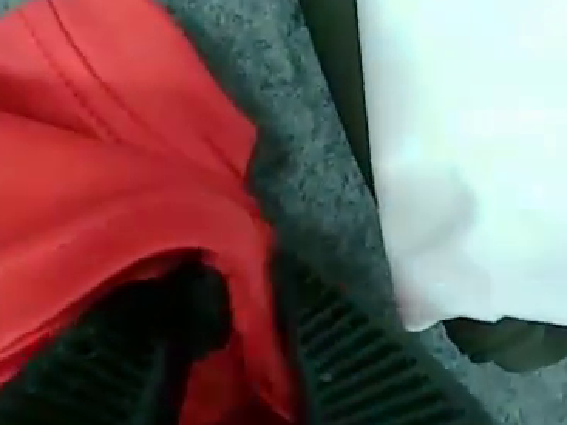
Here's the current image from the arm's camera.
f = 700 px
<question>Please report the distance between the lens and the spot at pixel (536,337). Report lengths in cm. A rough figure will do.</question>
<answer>16 centimetres</answer>
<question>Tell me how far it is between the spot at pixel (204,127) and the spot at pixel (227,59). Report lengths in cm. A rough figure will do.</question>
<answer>3 centimetres</answer>
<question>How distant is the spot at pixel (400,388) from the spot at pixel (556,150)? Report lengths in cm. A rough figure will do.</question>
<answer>8 centimetres</answer>
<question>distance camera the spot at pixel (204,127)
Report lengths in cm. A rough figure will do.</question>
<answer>15 centimetres</answer>
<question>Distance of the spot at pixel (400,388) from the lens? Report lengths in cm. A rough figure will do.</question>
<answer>10 centimetres</answer>
